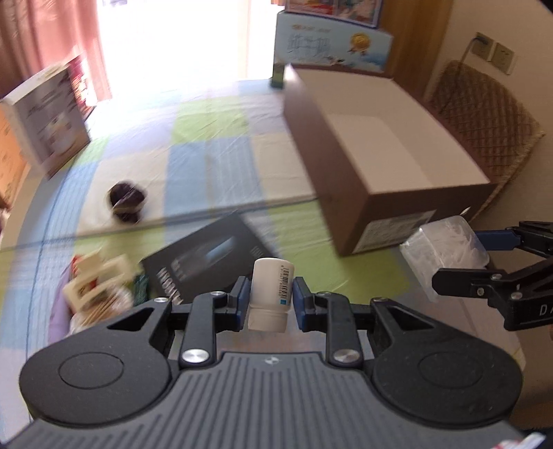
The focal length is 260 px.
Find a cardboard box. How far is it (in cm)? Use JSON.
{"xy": [386, 169], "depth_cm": 42.1}
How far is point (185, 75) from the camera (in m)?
1.427
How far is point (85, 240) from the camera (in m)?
0.293
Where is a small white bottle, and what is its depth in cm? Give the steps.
Position in the image: (273, 275)
Edges: (267, 331), (274, 258)
Apparent size = √((274 - 267)² + (331 - 258)²) = 73 px
Actual size ≈ 4.2 cm
Distance from the camera = focal length × actual size / apparent size = 260 × 4.2 / 73 = 15.0 cm
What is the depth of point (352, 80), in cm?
45.4
